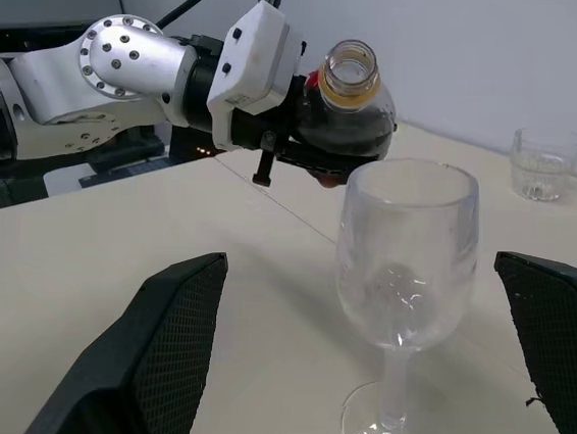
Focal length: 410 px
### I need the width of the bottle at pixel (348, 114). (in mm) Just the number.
56

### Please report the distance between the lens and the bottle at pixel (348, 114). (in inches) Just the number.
9.1

